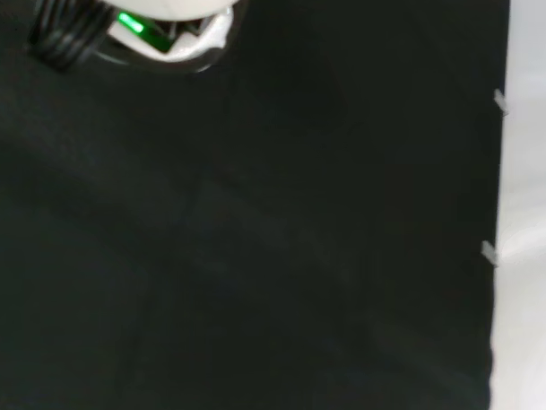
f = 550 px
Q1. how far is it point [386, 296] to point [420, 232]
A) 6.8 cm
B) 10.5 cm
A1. B)

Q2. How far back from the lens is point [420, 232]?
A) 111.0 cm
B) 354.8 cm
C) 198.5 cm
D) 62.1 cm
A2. D)

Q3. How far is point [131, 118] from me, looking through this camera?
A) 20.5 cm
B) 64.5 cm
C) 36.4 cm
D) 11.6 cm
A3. C)

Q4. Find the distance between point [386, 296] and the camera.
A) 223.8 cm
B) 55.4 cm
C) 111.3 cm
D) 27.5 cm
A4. B)

